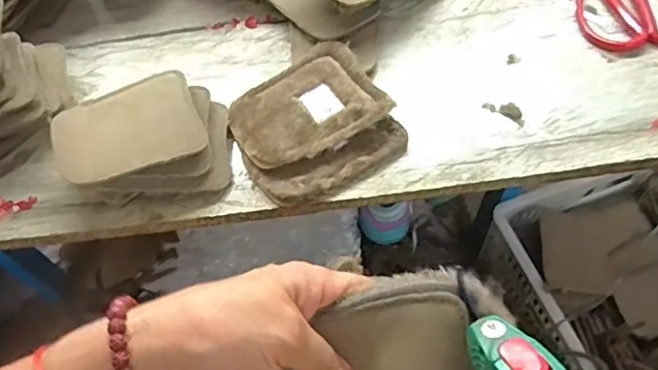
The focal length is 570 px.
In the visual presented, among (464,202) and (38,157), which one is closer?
(38,157)

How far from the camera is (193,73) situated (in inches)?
21.67

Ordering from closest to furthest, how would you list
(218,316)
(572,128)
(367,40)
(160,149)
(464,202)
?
(218,316) → (160,149) → (572,128) → (367,40) → (464,202)

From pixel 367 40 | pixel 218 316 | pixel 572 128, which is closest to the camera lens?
pixel 218 316

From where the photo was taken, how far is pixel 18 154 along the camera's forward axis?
507 mm

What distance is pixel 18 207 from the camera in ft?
1.564

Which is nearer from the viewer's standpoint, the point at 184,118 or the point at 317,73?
the point at 184,118

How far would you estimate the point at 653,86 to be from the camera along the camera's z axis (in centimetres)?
51.5

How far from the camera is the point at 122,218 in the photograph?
0.466 meters

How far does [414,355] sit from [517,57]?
1.147 ft

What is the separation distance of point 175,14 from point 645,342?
0.748m

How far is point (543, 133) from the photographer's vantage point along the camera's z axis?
0.491 m

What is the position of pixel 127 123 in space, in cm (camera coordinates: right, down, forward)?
(-16.2, -4.9, 45.5)

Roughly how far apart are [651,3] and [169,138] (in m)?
0.463

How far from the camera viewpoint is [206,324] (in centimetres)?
24.7

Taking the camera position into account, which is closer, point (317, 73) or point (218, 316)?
point (218, 316)

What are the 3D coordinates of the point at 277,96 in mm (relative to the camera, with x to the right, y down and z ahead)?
(-45, -77, 499)

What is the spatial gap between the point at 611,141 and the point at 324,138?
0.783 ft

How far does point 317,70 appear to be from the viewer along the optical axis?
1.674 feet

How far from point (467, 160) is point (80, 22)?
43.0 cm

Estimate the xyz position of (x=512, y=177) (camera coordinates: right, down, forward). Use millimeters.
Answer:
(149, -6, 472)

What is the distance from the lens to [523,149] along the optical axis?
484 mm
